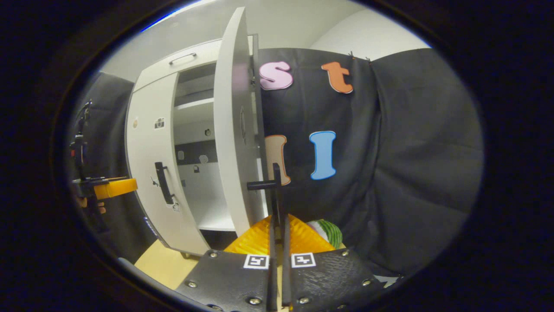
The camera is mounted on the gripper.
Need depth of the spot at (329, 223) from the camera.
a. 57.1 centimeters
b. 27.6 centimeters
a

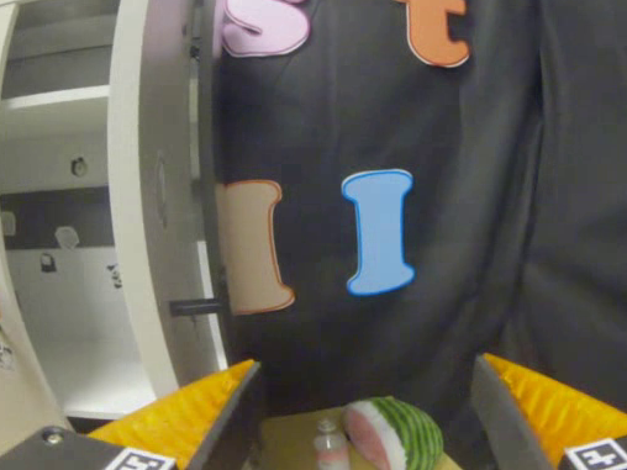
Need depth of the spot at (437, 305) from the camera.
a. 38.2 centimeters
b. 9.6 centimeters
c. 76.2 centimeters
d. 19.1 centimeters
c

